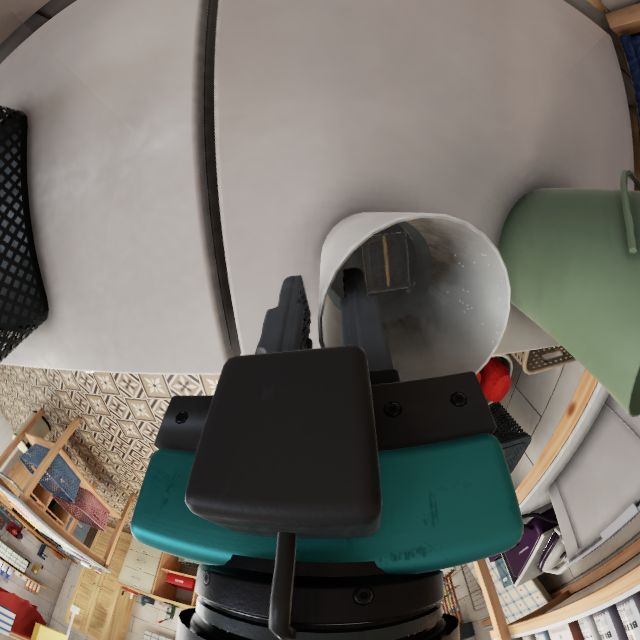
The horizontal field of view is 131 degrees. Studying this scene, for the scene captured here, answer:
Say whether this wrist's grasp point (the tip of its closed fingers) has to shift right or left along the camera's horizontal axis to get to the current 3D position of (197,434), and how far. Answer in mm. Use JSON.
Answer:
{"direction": "left", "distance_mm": 38}

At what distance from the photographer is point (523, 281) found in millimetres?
210

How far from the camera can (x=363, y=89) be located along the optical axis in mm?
184

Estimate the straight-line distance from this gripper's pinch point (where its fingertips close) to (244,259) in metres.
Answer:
0.12

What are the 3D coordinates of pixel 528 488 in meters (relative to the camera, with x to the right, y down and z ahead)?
(0.560, 0.453, 0.504)

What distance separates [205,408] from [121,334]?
28.3 cm

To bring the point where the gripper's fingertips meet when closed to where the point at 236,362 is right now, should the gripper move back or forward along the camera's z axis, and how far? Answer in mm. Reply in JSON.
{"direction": "back", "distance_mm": 100}

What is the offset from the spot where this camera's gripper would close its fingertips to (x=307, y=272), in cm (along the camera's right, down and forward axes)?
(-1.5, -2.8, 9.6)

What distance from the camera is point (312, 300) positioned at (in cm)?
26.5

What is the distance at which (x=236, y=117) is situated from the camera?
0.19 metres

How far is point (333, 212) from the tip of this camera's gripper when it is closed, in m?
0.11

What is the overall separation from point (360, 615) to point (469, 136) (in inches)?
12.37

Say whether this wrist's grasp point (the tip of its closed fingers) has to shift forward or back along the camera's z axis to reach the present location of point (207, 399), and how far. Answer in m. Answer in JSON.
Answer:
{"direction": "back", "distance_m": 0.079}

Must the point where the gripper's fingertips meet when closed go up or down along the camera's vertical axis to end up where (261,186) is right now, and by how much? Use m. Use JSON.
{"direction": "up", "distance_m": 0.101}

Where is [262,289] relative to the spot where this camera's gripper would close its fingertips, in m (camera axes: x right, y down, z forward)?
(-0.058, -0.013, 0.102)

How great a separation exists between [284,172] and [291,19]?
0.17 m

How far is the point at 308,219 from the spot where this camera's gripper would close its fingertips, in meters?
0.11

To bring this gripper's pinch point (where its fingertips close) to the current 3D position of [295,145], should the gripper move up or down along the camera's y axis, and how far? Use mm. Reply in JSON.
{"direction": "up", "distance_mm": 134}

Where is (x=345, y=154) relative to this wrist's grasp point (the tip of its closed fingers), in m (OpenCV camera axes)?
(0.018, -0.127, 0.053)

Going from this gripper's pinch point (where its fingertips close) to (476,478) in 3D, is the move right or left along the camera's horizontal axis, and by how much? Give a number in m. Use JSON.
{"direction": "right", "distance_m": 0.030}
